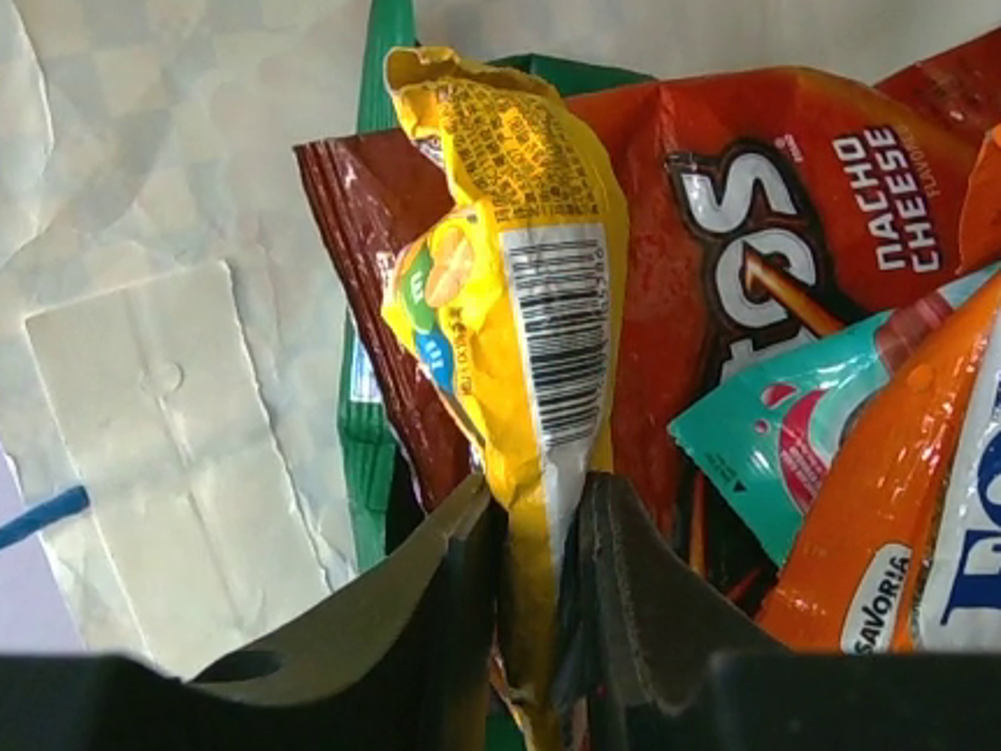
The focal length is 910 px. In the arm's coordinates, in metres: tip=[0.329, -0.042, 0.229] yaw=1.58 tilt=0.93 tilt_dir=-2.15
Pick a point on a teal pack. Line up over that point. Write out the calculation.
Teal pack: at (767, 433)
Spot straight below the gripper: (798, 370)
Error right in the image ≈ -0.002 m
Error up in the image ≈ -0.014 m
Image right, in the arm's axes = (cos(yaw), sin(yaw)) = (cos(1.58), sin(1.58)) = (-0.009, 1.000)
Image up, in the arm's axes = (-sin(yaw), cos(yaw)) = (-1.000, -0.009)
Move = error right · image right + error up · image up = -0.002 · (-0.009, 1.000) + (-0.014) · (-1.000, -0.009) = (0.014, -0.002) m
New position = tip + move = (0.329, -0.042) + (0.014, -0.002) = (0.343, -0.044) m
Length of the move = √(0.014² + (-0.002)²) = 0.014 m
Already lined up (within 0.02 m)? 0.014 < 0.02, so yes
